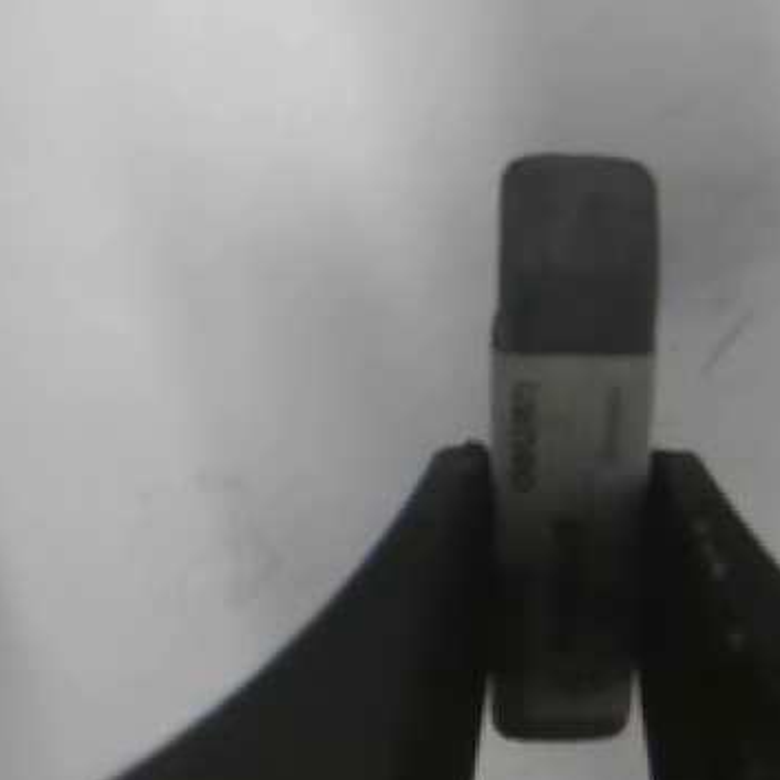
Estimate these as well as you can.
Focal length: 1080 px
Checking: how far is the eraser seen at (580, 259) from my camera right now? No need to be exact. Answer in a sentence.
The camera is 10cm from the eraser seen at (580, 259).
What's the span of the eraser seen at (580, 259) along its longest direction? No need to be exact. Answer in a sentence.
It's 6cm long.
